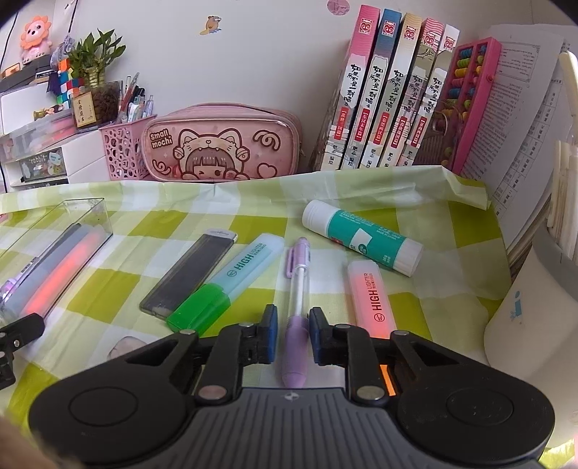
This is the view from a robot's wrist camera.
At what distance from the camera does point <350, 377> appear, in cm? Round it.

6cm

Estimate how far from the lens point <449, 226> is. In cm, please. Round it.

23cm

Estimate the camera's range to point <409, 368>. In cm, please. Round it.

6cm

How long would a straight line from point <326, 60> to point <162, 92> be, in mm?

268mm

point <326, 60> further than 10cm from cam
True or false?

true

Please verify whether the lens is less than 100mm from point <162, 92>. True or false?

false

